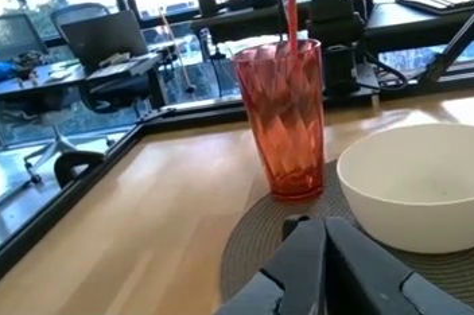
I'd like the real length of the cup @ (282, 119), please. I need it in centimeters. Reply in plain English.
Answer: The maximum extent of the cup @ (282, 119) is roughly 16.8 centimeters.
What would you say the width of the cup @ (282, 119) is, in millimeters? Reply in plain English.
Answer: The cup @ (282, 119) is roughly 74 millimeters across.
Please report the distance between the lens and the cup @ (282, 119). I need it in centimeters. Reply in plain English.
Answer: The depth of the cup @ (282, 119) is 44.0 centimeters.
